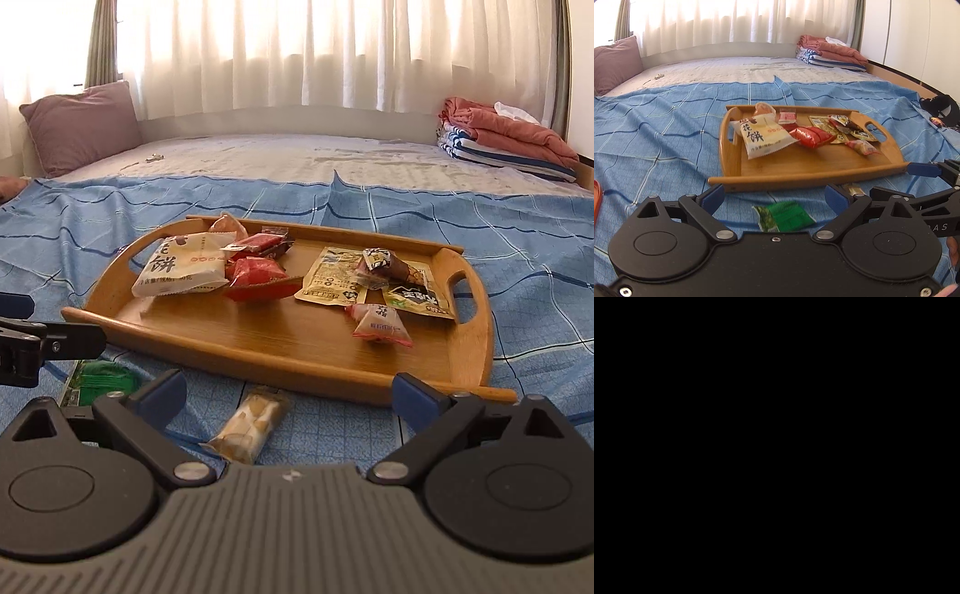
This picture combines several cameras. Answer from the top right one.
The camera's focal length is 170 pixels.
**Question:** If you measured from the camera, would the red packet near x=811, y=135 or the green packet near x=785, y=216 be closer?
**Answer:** When the red packet near x=811, y=135 and the green packet near x=785, y=216 are compared by distance to the camera, the closer is the green packet.

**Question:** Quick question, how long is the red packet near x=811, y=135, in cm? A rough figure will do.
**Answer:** The length of the red packet near x=811, y=135 is about 7 centimeters.

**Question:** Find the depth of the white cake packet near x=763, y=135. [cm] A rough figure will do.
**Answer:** Relative to the camera, the white cake packet near x=763, y=135 sits at a depth of 29 centimeters.

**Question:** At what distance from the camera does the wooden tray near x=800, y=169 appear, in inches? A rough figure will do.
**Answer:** The estimated depth of the wooden tray near x=800, y=169 from the camera is 11 inches.

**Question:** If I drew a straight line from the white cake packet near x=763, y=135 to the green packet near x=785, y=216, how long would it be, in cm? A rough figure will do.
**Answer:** The distance separating the white cake packet near x=763, y=135 and the green packet near x=785, y=216 is roughly 15 centimeters.

